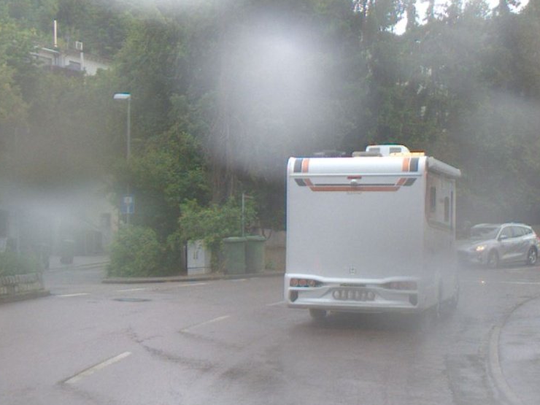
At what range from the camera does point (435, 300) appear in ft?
60.0

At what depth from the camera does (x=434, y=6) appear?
4922 centimetres

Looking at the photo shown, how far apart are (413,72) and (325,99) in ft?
35.1

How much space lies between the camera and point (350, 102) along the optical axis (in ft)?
129

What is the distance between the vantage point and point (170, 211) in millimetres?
41996

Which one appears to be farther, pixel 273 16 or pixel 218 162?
pixel 273 16

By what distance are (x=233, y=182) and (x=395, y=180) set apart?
20845 mm

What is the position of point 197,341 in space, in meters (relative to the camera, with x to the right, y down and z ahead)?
(-0.99, 1.80, 16.00)

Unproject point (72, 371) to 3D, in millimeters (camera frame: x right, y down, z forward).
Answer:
(-2116, 1728, 12489)

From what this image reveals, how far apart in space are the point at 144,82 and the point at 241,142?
2189 cm

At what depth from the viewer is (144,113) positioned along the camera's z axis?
5828cm

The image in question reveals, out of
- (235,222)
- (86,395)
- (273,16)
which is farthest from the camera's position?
(273,16)

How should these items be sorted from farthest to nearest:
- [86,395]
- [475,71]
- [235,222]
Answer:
[475,71]
[235,222]
[86,395]

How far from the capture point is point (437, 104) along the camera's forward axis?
47705 millimetres

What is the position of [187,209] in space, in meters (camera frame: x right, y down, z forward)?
(-2.58, 0.19, 36.74)

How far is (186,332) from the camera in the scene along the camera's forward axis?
17260mm

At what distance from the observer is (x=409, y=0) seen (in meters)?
44.0

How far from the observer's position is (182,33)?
201 feet

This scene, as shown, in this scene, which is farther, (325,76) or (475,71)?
(475,71)

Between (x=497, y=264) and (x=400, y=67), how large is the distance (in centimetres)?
794

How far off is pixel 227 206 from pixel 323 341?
19.0m

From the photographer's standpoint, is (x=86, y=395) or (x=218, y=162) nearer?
(x=86, y=395)

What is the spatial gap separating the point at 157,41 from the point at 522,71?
18686 mm
